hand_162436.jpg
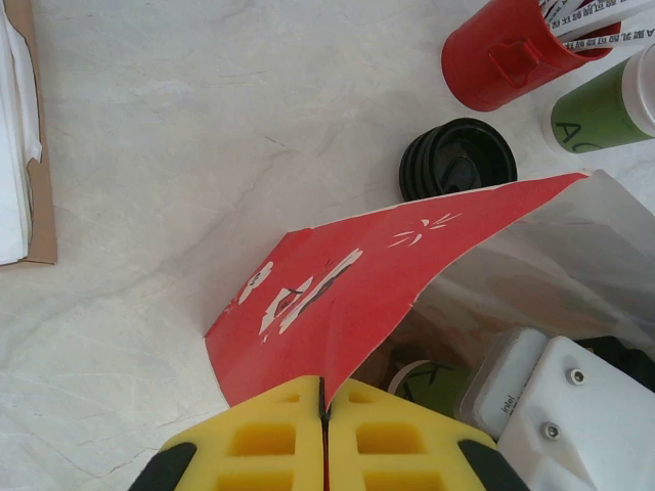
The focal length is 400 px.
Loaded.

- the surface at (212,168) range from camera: 0.322 metres
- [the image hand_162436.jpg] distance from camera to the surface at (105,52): 0.301 metres
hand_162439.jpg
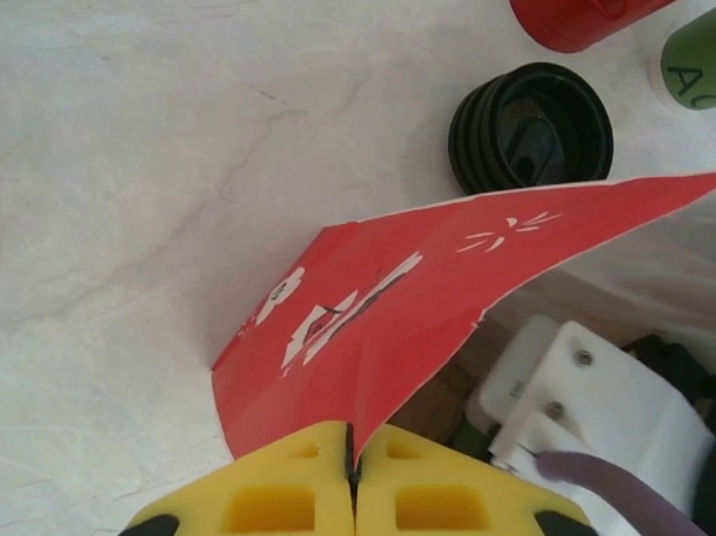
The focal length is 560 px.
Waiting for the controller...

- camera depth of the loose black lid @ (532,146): 0.343 metres
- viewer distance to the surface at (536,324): 0.183 metres
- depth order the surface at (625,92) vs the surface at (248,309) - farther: The surface at (625,92)
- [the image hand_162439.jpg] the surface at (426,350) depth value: 0.092 metres
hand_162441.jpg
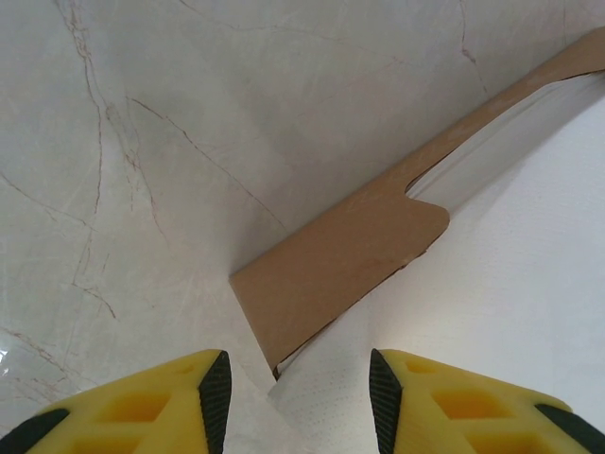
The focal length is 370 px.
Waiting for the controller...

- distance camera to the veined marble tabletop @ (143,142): 0.117 metres
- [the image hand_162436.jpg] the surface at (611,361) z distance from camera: 0.175 metres
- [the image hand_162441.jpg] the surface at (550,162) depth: 0.106 metres
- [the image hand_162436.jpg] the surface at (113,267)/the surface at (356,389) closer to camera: The surface at (356,389)
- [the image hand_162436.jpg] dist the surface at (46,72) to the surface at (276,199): 0.190 metres
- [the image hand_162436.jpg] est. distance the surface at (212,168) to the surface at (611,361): 0.284 metres
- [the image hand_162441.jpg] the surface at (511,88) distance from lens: 0.159 metres
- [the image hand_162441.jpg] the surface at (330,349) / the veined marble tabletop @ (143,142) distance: 0.085 metres
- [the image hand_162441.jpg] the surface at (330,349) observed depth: 0.091 metres
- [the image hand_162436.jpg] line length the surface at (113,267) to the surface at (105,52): 0.162 metres
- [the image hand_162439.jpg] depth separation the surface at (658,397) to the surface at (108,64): 0.130 metres
